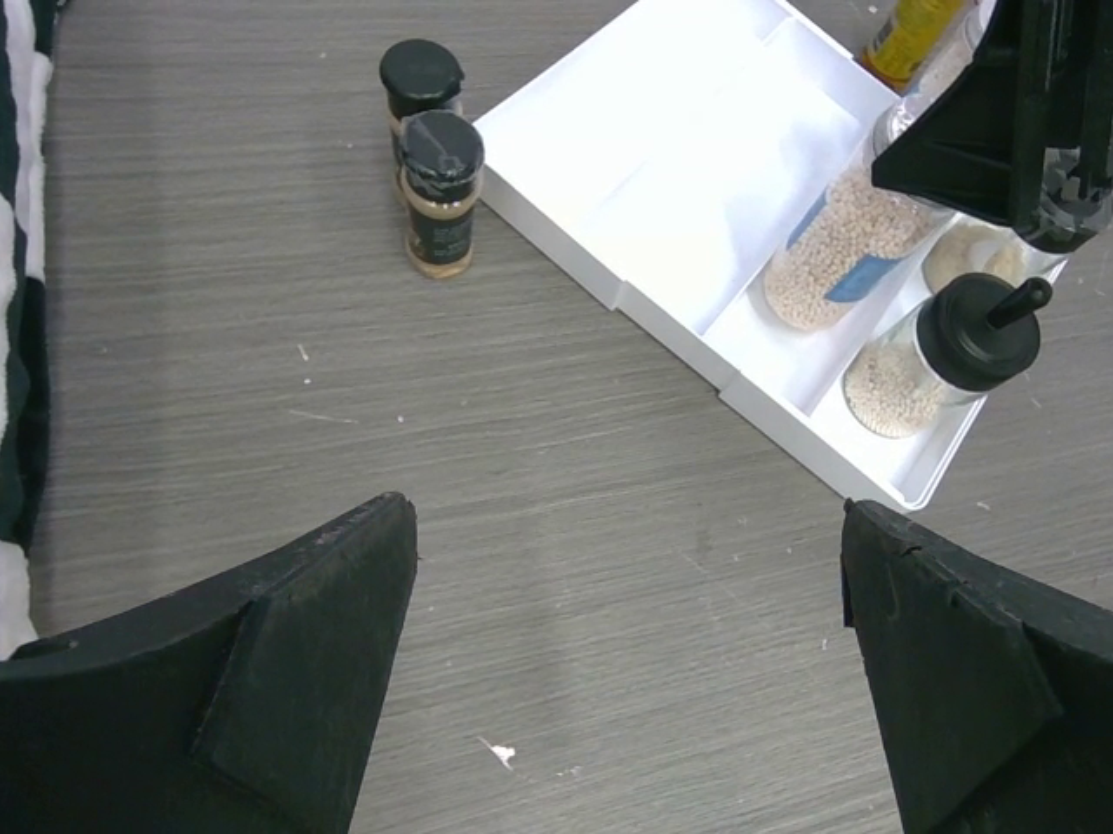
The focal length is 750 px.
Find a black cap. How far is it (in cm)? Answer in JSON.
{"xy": [974, 322], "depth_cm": 39.1}
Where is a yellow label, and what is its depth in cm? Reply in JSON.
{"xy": [908, 35], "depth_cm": 54.5}
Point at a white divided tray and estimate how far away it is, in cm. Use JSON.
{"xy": [668, 148], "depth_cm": 52.5}
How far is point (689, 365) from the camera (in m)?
0.47
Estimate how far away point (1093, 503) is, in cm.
51.3
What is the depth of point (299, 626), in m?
0.10
